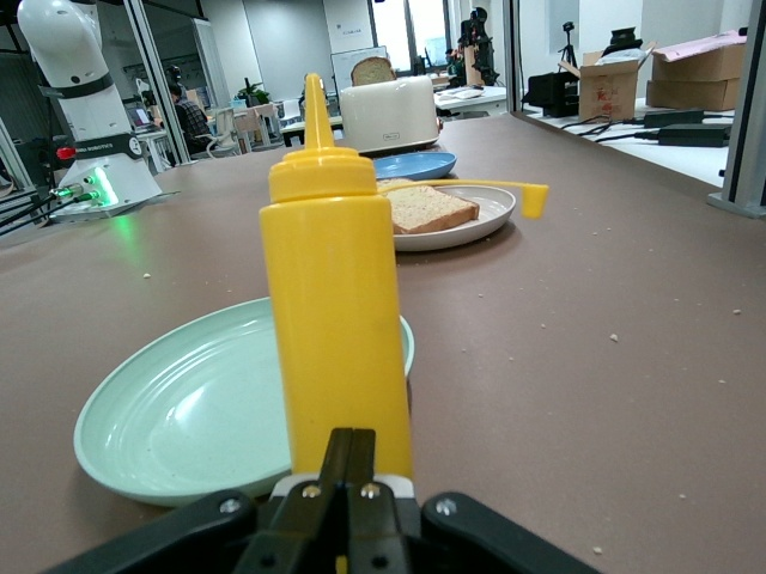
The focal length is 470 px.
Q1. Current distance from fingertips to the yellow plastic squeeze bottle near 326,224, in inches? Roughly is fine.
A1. It measures 3 inches.

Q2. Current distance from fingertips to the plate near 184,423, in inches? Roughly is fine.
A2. It measures 6 inches.

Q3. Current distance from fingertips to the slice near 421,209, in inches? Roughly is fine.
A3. It measures 16 inches.

